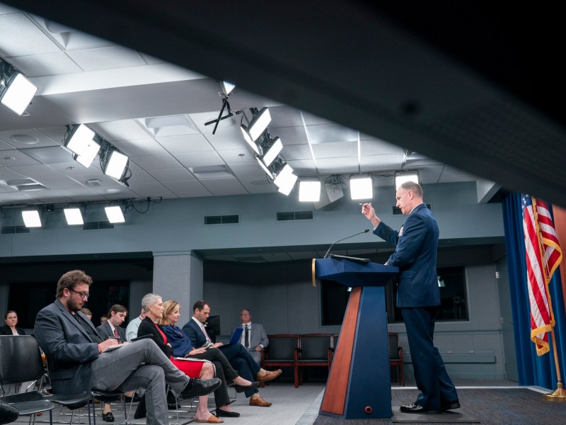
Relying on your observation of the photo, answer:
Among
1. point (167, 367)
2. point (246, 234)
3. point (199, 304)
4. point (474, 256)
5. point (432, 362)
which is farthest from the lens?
point (474, 256)

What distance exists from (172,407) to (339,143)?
3.58 meters

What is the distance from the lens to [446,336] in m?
9.81

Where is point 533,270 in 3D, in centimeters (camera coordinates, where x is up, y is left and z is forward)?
(-55, -235, 497)

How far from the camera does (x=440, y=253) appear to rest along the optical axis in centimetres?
1026

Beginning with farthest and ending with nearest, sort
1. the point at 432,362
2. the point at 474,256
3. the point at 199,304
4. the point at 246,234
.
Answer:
the point at 474,256 → the point at 246,234 → the point at 199,304 → the point at 432,362

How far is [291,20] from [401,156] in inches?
262

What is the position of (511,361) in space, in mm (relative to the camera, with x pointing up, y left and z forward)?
(-2502, -3833, 8924)

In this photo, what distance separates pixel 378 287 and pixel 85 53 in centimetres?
306

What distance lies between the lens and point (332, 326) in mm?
10671

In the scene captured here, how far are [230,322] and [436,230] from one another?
8234 mm

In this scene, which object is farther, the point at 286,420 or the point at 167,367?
the point at 286,420

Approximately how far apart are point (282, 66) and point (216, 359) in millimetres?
5351

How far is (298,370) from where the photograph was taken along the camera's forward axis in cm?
938

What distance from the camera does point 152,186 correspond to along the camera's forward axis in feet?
26.8

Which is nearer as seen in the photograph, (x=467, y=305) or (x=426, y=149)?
(x=426, y=149)

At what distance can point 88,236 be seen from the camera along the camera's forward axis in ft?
29.4

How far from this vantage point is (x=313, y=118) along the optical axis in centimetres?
550

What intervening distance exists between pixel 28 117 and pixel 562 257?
5.25 metres

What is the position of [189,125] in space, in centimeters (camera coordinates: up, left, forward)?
(96, 103, 584)

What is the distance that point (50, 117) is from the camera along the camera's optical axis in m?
5.24

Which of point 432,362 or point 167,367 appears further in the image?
point 167,367

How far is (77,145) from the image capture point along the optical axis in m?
5.62
